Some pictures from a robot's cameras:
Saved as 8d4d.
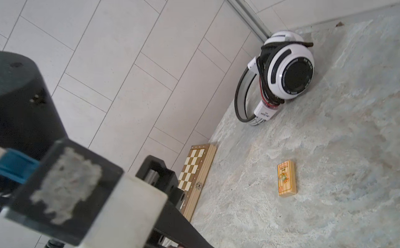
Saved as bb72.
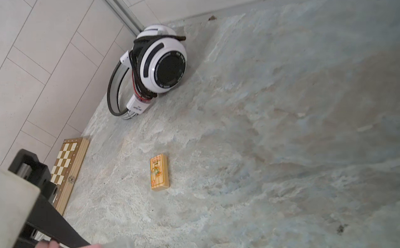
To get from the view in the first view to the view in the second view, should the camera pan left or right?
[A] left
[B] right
[B] right
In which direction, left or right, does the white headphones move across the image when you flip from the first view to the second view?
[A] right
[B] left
[B] left
